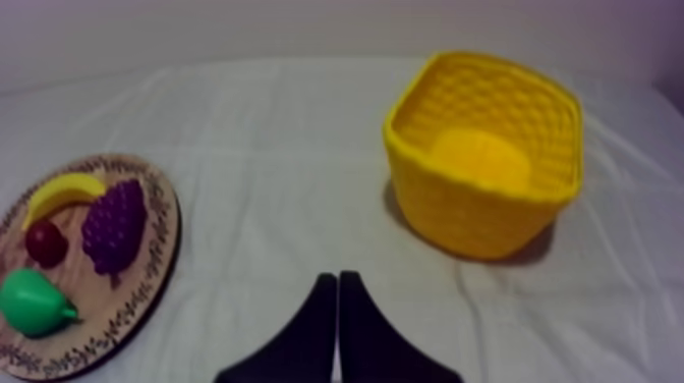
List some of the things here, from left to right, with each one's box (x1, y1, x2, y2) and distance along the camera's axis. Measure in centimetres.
round wooden plate: [0, 155, 180, 380]; 30.6 cm
green toy pear: [0, 268, 77, 337]; 26.1 cm
yellow toy banana: [22, 173, 107, 230]; 38.0 cm
red toy fruit: [24, 220, 68, 269]; 32.2 cm
purple toy grapes: [81, 179, 147, 275]; 32.1 cm
yellow basket: [384, 53, 582, 260]; 45.7 cm

